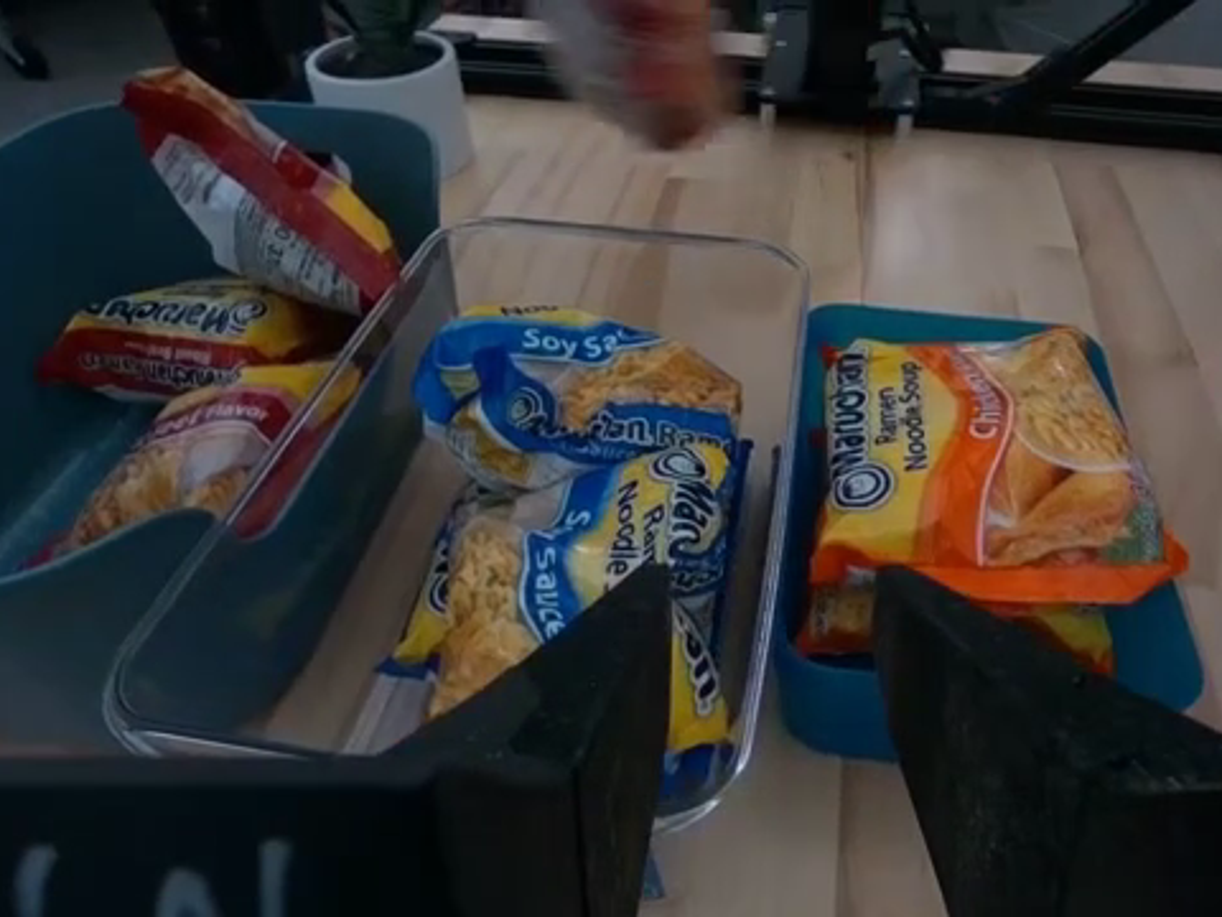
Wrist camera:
Vertical direction in the photo, the large teal bin seen at 47,230 to the orange-and-yellow packet seen at 991,487: down.
In this photo, the way the orange-and-yellow packet seen at 991,487 must go, left or right, to reach the large teal bin seen at 47,230 is left.
Pushing the large teal bin seen at 47,230 to the yellow-and-blue Maruchan packet seen at 543,551 moves it, in depth from the camera, closer
In this photo, the way the large teal bin seen at 47,230 must go, left or right, to reach the yellow-and-blue Maruchan packet seen at 543,551 is right.
In image terms, the vertical direction the yellow-and-blue Maruchan packet seen at 543,551 must move to reach the large teal bin seen at 47,230 is up.
